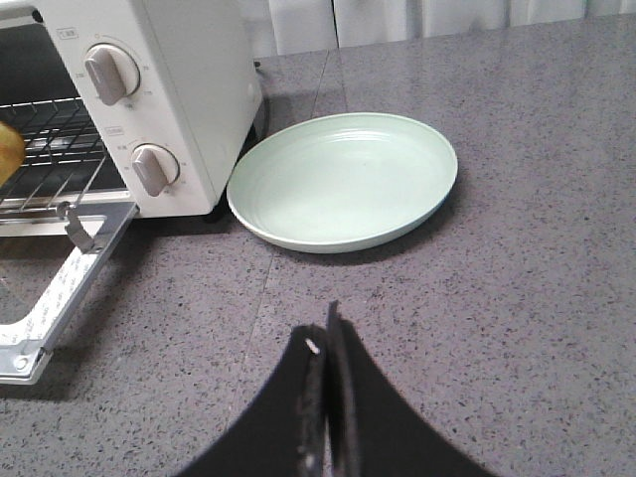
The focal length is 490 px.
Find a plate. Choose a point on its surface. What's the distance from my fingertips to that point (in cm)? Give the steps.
Where the fingertips would meet: pixel (327, 361), depth ≈ 11.7 cm
Plate: pixel (341, 183), depth ≈ 44.6 cm
Forward = object depth − fingertip depth = 44.6 − 11.7 = 32.9 cm
Right of the fingertips ≈ 2.1 cm
Down from the fingertips ≈ -7.2 cm
Straight-line distance = √(forward² + right² + down²) = √(32.9² + 2.1² + (-7.2)²) = 33.7 cm
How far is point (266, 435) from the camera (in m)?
0.070
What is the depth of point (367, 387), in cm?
8.3
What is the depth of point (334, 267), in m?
0.368
